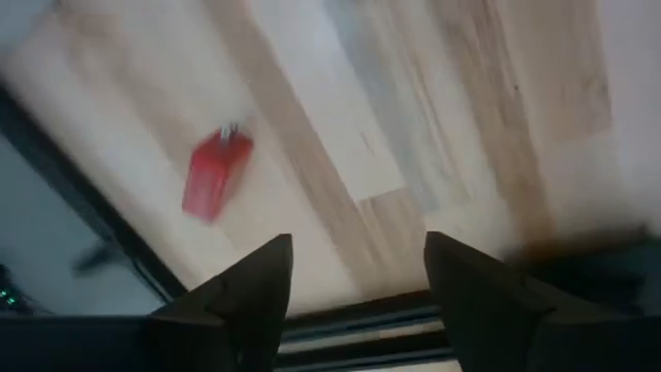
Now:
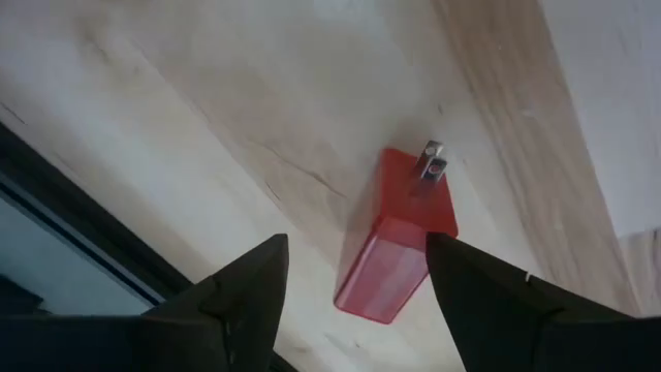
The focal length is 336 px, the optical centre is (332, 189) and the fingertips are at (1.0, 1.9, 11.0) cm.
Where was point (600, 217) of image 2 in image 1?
[342, 187]
